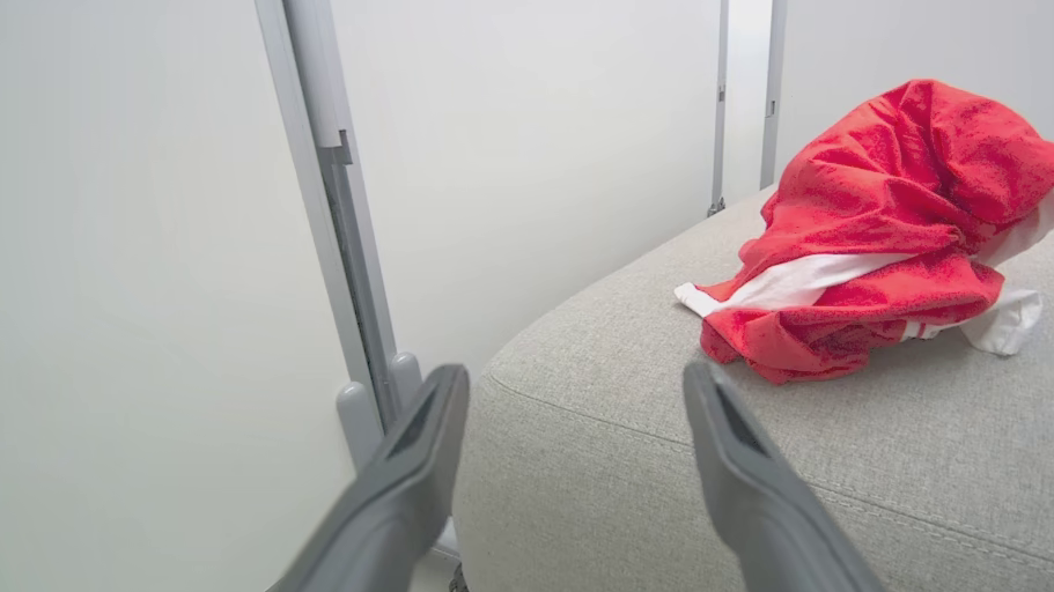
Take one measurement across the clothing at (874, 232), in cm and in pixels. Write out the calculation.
Real span ≈ 17.8 cm
Edges: (793, 160), (1009, 354)
Span in the image = √((1009 − 793)² + (354 − 160)²) = 290 px
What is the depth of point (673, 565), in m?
0.33
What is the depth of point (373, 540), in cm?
7.2
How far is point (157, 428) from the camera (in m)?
0.46
